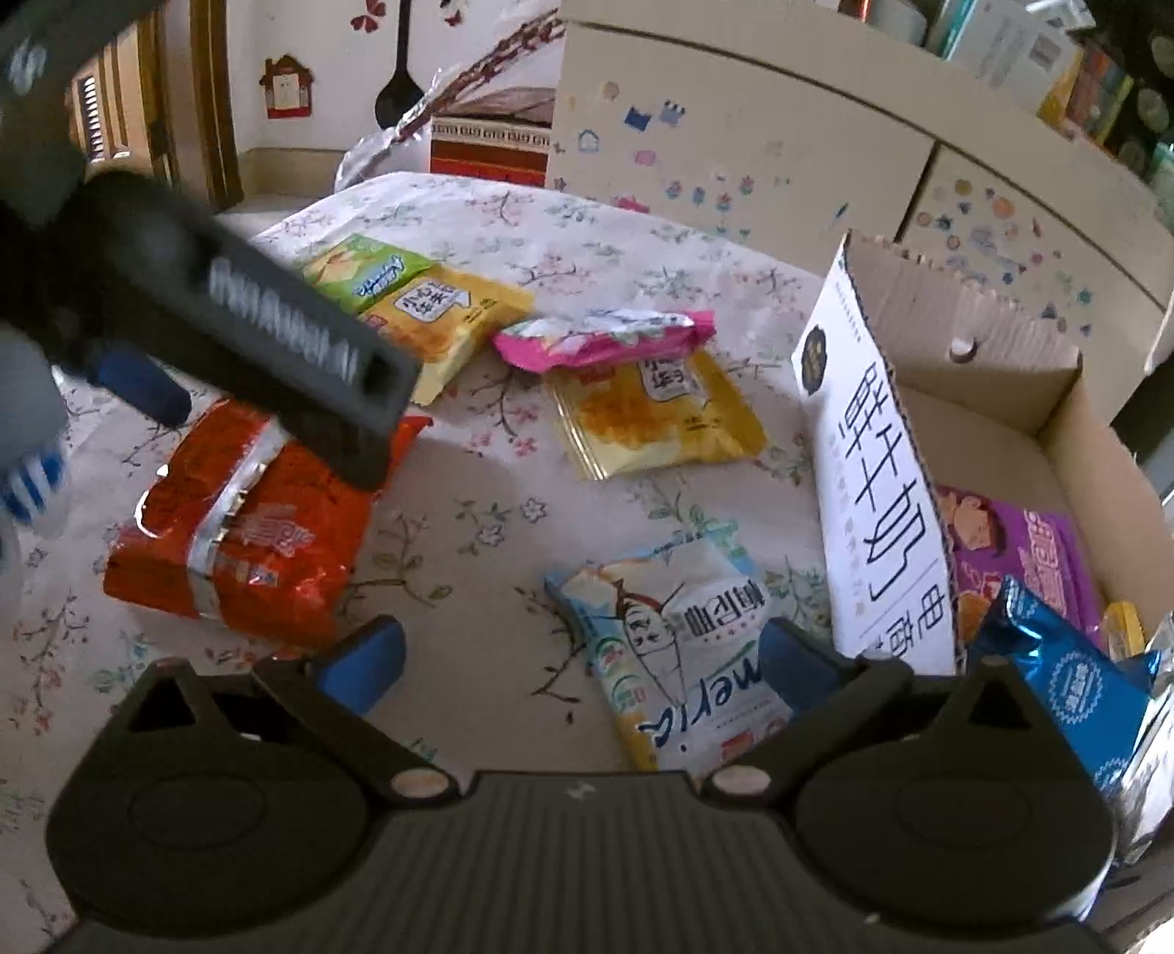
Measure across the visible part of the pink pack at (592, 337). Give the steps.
True size ≈ 8.7 cm
Edges: (497, 348), (714, 324)
Size in pixels = sqrt((714 - 497)^2 + (348 - 324)^2) = 218 px
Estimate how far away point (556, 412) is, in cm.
21.5
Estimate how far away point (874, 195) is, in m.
0.284
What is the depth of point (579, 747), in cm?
13.7
